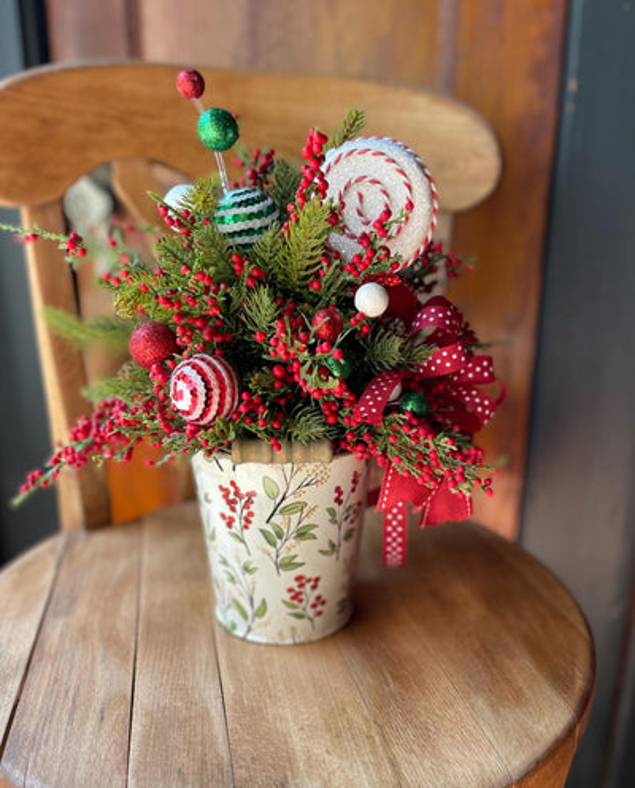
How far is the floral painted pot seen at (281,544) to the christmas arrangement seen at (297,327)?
0.185 m
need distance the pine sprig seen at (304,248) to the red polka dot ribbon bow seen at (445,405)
0.180 m
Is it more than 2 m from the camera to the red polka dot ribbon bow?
no
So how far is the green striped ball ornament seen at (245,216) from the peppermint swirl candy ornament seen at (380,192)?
0.099 m
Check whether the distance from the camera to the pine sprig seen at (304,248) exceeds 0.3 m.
yes
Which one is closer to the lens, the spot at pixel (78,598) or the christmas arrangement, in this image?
the christmas arrangement
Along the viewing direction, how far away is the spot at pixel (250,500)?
0.731 m
